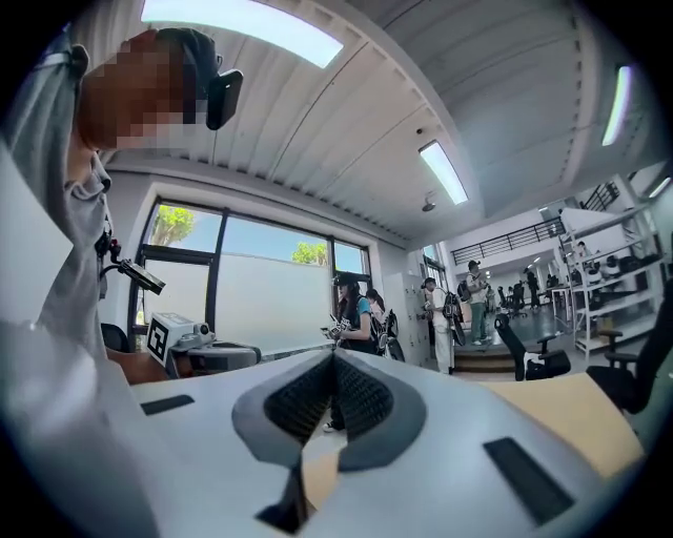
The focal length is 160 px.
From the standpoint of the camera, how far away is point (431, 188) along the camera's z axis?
169.0 centimetres

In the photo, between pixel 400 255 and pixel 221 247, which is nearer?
pixel 221 247

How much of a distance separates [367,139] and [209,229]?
1.896 meters

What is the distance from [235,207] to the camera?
1624 millimetres

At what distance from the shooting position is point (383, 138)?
1181mm

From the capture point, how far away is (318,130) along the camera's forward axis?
1.161 m

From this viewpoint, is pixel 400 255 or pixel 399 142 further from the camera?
pixel 400 255

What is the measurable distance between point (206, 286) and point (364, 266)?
2.266 m

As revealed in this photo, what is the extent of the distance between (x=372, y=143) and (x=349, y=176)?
0.461 meters

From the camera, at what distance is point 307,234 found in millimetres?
2224

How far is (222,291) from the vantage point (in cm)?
147.9

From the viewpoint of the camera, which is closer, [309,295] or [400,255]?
[309,295]

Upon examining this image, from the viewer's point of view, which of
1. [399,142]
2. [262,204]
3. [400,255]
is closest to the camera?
[399,142]

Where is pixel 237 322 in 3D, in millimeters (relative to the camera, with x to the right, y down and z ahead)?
(-1069, 559, 1500)

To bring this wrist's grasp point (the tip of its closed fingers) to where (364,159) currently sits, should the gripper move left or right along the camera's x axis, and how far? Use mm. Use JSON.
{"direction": "right", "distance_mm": 294}

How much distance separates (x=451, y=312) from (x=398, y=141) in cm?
218.1

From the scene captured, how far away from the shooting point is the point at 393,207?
2.126m

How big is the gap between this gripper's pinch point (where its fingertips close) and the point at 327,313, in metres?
2.108

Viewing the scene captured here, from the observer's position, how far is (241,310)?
1556 millimetres

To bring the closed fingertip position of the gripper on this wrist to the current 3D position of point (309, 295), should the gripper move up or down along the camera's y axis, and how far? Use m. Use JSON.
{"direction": "down", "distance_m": 0.284}

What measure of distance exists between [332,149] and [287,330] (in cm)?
204.1

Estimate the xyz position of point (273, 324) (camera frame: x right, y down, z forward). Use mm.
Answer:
(-727, 628, 1721)

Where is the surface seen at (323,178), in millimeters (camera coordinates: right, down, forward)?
(-154, -1075, 1691)

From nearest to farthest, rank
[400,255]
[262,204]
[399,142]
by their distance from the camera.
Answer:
[399,142]
[262,204]
[400,255]

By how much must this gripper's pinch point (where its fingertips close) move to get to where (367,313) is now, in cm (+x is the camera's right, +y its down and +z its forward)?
(25.1, 29.0, 110.7)

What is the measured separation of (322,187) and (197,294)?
6.134 feet

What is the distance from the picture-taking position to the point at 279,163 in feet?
4.823
